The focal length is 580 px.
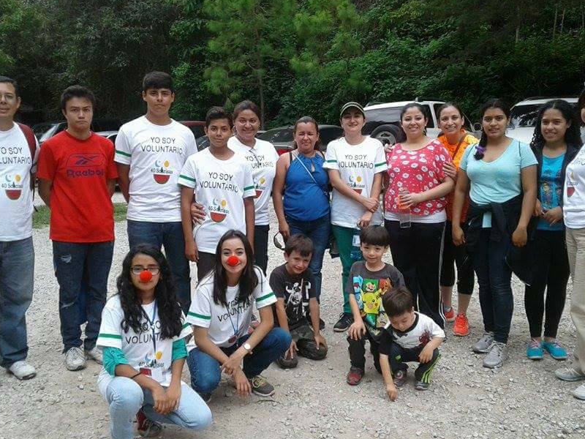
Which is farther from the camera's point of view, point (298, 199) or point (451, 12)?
point (451, 12)

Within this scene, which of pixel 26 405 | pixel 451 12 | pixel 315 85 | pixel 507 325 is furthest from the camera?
pixel 315 85

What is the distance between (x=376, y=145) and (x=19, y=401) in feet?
9.86

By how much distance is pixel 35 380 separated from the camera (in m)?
3.82

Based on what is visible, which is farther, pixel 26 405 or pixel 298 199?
pixel 298 199

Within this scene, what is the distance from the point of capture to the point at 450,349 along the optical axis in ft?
14.2

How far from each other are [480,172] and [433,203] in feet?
1.27

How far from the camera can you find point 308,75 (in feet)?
55.8

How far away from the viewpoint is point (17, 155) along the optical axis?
3716 mm

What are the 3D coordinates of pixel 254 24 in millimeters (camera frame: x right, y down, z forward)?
(-1012, -5229, 15799)

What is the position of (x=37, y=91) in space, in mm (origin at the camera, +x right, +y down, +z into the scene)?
(-11023, -5513, 25358)

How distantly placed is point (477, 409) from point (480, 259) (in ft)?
3.75

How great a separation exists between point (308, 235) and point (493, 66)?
12670 mm

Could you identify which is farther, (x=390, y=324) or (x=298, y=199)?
(x=298, y=199)

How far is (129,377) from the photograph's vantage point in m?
2.96

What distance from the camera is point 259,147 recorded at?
4.42 metres

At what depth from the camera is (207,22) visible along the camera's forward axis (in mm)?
17979

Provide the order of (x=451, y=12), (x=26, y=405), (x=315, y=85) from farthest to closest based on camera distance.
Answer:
(x=315, y=85) > (x=451, y=12) > (x=26, y=405)

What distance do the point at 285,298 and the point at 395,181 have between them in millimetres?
1179

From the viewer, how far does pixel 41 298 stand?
228 inches

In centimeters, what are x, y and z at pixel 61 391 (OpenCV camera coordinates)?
(-147, 109, 368)

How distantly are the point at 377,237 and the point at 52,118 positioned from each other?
2453 centimetres

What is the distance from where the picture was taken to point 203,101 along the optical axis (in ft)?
66.8
